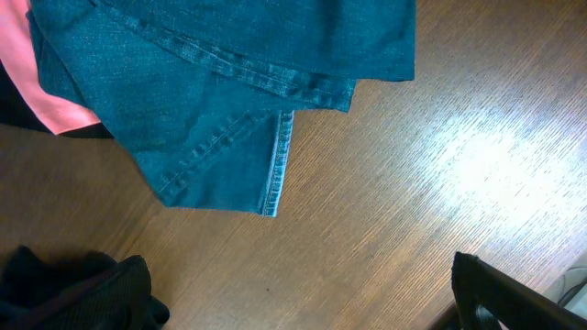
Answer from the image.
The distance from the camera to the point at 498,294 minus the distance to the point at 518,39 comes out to -0.20 metres.
